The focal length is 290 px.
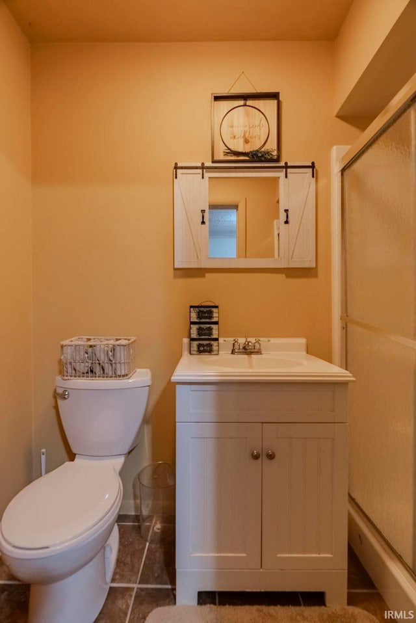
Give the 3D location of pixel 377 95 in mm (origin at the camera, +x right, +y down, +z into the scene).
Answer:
(804, -1019, 1359)

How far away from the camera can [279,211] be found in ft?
4.91

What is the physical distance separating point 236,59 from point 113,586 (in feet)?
8.06

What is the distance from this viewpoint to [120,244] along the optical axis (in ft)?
4.99

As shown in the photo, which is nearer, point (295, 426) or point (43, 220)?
point (295, 426)

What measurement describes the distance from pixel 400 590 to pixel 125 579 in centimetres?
102

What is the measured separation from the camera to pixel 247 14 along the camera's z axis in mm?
1349

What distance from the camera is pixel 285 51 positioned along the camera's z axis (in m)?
1.48

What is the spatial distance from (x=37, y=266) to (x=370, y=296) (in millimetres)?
1654

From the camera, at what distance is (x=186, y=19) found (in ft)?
4.50

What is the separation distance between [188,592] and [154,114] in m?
2.11

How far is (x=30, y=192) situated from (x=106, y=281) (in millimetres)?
604

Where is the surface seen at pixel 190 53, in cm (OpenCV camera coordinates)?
(-9, -133, 148)

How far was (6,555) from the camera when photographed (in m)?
0.81

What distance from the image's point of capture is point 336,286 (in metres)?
1.50

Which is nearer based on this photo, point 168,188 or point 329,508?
point 329,508

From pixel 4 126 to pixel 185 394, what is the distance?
1462 millimetres

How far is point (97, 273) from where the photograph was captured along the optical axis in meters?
1.53

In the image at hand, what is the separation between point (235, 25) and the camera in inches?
55.1

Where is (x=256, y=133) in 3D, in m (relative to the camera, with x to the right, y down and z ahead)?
(0.25, -0.92, 1.49)

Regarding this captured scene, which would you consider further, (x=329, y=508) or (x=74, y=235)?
(x=74, y=235)
